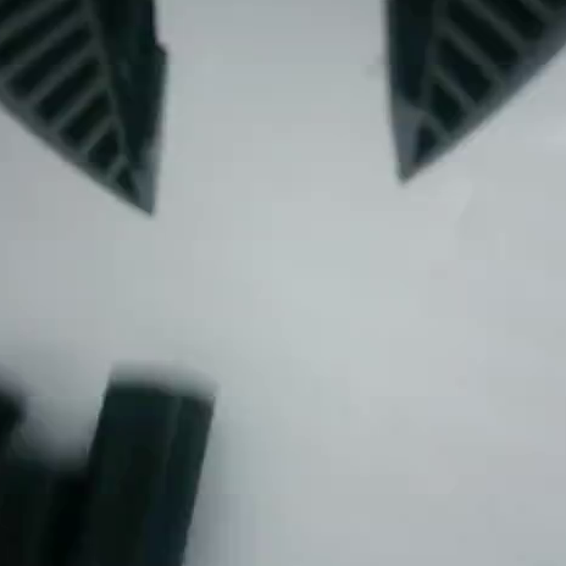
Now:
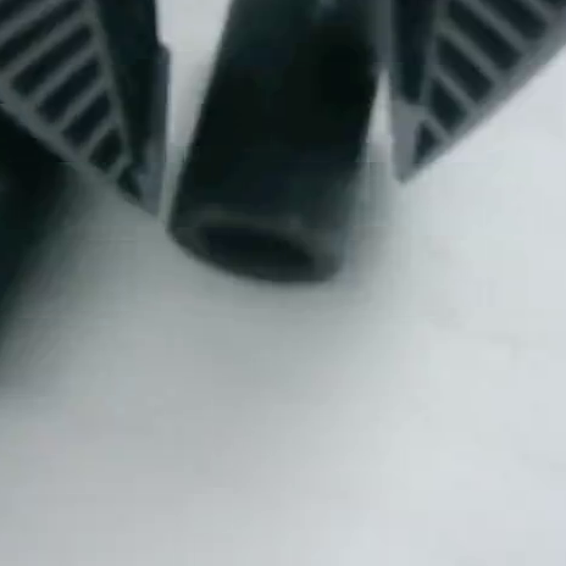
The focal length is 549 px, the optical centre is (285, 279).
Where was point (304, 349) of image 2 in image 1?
[377, 203]
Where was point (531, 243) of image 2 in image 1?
[539, 117]
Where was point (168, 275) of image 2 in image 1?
[281, 150]
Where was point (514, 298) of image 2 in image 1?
[528, 159]
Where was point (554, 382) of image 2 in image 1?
[561, 223]
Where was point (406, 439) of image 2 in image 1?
[453, 272]
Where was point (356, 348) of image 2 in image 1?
[415, 201]
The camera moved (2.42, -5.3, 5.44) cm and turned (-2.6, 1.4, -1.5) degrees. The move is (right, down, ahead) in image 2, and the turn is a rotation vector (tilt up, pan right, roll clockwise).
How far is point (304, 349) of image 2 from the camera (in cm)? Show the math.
Same point in image 1: (377, 203)
Lens distortion: small
Without the rotation = (377, 203) rotated by (2.6, -1.4, 1.5) degrees = (366, 180)
Disparity in y = 180 - 349 = -169 px
Pixels from centre = 180 - 279 = -99 px
Depth = (focal length · move down - pixels from centre · move ahead) / disparity = (549 · (-5.3) - (-99) · 5.44) / (-169) = (-2909.7 - (-538.56)) / (-169) = -2371.14 / (-169) = 14.0 cm
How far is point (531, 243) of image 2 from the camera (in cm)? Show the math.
Same point in image 1: (539, 117)
Lens distortion: small
Without the rotation = (539, 117) rotated by (2.6, -1.4, 1.5) degrees = (531, 98)
Disparity in y = 98 - 243 = -145 px
Pixels from centre = 98 - 279 = -181 px
Depth = (focal length · move down - pixels from centre · move ahead) / disparity = (549 · (-5.3) - (-181) · 5.44) / (-145) = (-2909.7 - (-984.64)) / (-145) = -1925.06 / (-145) = 13.3 cm
